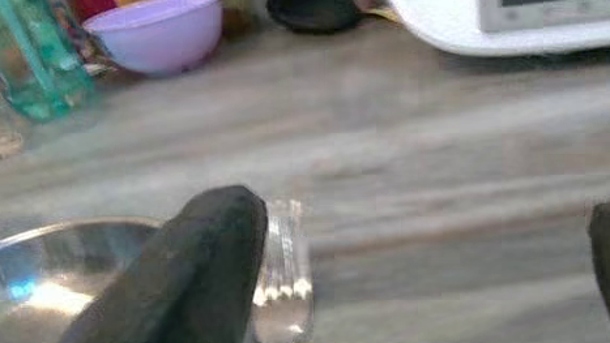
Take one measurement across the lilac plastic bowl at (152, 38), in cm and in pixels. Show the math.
True size: about 11.5 cm
Edge pixels: (106, 50), (221, 21)
Size in the image = sqrt((221 - 106)^2 + (50 - 21)^2) = 119 px
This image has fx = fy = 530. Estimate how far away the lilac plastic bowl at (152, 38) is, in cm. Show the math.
Distance = focal length * true size / size in the image = 530 * 11.5 / 119 = 51.2 cm
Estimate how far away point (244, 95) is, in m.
0.450
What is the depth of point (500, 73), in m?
0.390
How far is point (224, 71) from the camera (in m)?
0.526
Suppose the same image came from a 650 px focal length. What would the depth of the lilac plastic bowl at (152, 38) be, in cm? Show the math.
Distance = focal length * true size / size in the image = 650 * 11.5 / 119 = 62.8 cm
